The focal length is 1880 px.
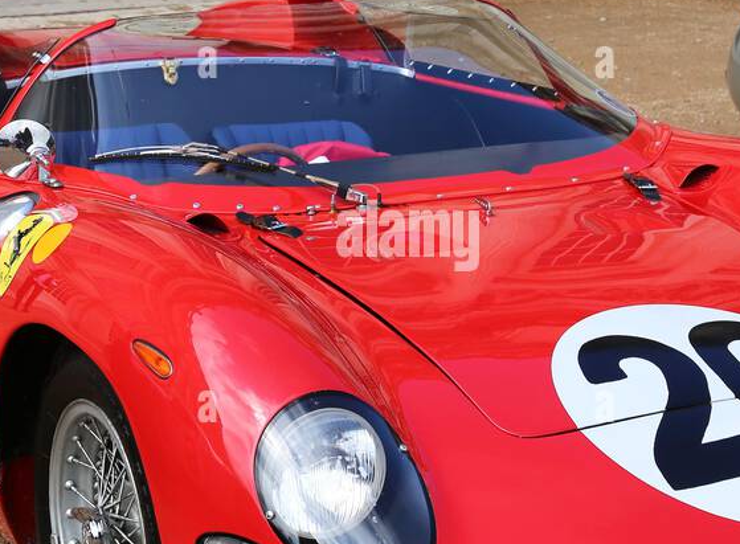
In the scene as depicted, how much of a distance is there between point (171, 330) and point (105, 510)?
42 cm

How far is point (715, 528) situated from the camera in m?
2.96

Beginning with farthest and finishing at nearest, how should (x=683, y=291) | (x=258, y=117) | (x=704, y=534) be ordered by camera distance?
1. (x=258, y=117)
2. (x=683, y=291)
3. (x=704, y=534)

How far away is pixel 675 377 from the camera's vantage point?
10.6 feet

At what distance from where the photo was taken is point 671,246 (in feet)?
12.2

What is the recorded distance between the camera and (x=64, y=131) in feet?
13.3

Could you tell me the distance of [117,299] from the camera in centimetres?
332

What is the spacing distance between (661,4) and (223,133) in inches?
350

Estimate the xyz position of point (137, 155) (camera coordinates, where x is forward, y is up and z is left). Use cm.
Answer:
(394, 24, 49)

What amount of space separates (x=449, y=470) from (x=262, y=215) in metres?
0.92

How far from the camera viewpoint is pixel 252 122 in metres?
4.13

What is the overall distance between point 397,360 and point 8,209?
1018mm

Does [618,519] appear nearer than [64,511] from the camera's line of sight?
Yes

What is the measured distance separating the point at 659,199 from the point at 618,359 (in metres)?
0.79

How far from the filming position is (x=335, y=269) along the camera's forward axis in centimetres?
356

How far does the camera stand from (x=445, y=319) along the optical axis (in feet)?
11.1

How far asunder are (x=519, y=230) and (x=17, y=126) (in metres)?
1.13

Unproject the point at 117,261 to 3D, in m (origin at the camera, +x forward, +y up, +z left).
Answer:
(3.43, 0.02, 0.46)

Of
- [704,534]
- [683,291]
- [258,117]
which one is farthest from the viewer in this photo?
[258,117]

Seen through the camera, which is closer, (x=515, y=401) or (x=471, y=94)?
(x=515, y=401)

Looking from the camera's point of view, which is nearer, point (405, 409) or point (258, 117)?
point (405, 409)

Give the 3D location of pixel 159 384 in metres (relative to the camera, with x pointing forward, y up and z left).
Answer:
(3.12, -0.19, 0.35)

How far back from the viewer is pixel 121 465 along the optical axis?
3.33 metres
